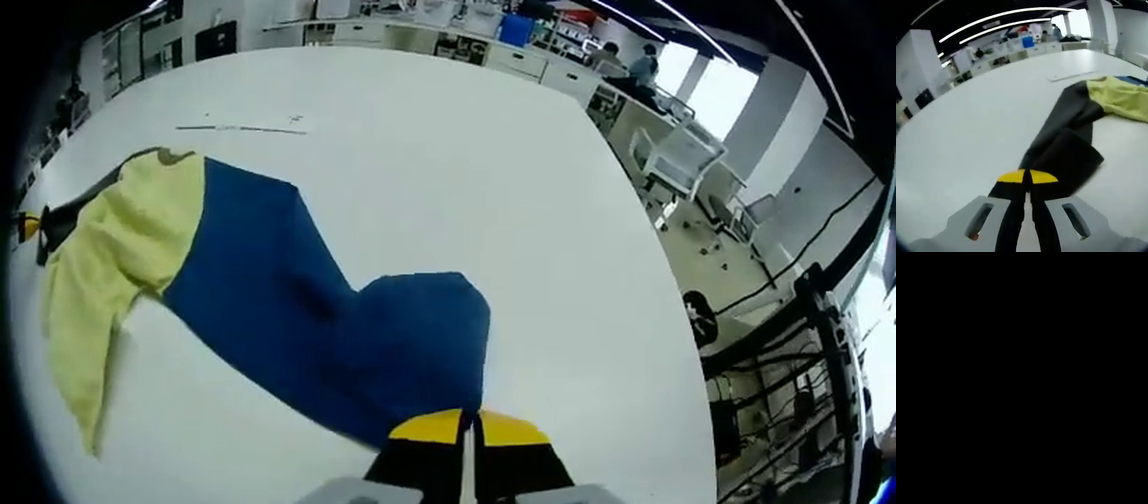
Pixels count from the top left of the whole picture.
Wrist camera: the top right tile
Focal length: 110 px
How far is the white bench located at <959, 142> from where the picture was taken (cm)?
25.8
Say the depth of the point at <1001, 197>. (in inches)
2.6
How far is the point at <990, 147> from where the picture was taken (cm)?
21.9
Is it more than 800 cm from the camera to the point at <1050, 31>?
No.
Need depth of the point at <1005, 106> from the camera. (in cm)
31.8
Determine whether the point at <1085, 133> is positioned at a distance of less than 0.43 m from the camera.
Yes.
